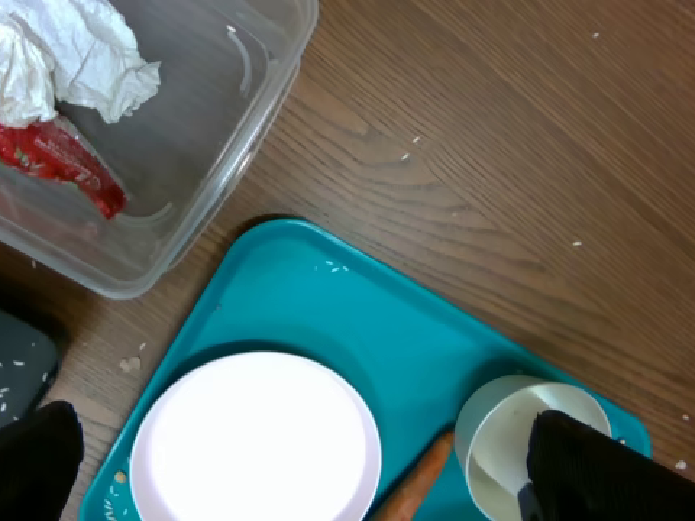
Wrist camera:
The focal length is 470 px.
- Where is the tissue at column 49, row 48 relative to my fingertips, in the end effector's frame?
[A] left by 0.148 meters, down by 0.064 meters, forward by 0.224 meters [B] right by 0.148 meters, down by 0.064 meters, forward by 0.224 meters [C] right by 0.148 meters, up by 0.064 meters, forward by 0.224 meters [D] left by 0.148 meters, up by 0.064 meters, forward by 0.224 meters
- D
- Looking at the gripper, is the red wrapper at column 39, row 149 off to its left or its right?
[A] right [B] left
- B
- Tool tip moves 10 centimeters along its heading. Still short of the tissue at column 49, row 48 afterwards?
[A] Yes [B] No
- A
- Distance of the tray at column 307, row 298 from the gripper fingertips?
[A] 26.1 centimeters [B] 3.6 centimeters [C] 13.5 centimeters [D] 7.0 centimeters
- A
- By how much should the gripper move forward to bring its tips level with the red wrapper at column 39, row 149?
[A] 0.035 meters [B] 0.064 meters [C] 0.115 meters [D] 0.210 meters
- D
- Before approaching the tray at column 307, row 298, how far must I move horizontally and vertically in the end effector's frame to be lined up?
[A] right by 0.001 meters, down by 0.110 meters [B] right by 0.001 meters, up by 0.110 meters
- A
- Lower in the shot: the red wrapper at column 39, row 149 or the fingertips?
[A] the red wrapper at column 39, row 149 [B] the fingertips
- B
